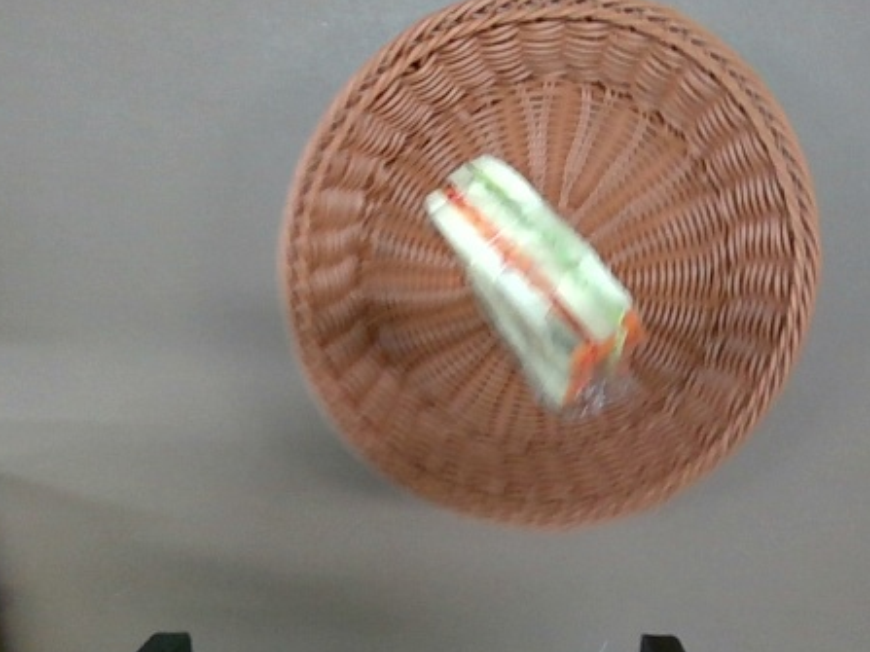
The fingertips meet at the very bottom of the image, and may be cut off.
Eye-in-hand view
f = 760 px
how far ahead of the gripper tips is the sandwich along its axis Looking down the gripper's axis, the fingertips are behind the sandwich by 21.8 cm.
How should I move, left or right, to get my gripper in line with the basket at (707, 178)? The basket lies to the gripper's right.
What horizontal-and-vertical displacement aligns the gripper with the sandwich? To center the sandwich on the tool axis, the gripper moves 3.9 cm right and 7.8 cm up.
Guess how far the basket is from the lens. From where the picture was taken, the basket is about 43.5 cm away.
